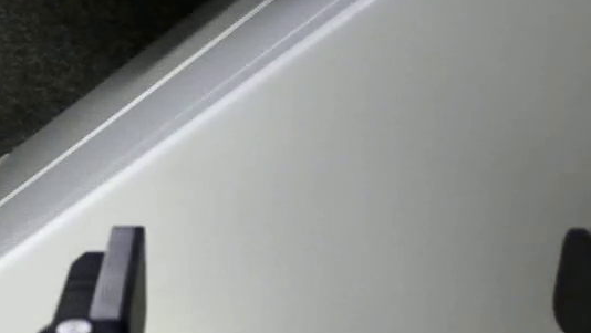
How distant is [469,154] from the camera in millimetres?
305

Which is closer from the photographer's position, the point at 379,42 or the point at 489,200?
the point at 379,42

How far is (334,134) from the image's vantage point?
30.2 cm

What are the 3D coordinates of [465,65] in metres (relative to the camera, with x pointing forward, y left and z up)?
(0.293, -0.062, 0.038)

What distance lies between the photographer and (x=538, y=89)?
0.297 metres

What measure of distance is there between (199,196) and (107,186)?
39 millimetres

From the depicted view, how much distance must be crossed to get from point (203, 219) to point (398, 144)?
85 mm

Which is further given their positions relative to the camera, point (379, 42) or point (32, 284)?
point (32, 284)

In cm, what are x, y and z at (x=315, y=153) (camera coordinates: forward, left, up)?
(30.5, -0.7, 0.5)

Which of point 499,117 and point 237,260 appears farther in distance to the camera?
point 237,260

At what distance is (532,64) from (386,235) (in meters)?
0.086

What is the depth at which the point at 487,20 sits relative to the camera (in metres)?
0.287

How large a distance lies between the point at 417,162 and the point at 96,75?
96.3 cm

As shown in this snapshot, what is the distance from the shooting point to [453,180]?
309mm

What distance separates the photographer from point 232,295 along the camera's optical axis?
1.074 ft

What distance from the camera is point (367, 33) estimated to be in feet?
0.946

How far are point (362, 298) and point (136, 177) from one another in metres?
0.108

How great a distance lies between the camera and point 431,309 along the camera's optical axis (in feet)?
1.082

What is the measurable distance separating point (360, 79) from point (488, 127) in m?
0.053

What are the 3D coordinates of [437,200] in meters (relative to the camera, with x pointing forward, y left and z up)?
(0.312, -0.056, -0.014)

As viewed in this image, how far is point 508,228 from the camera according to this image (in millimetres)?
316
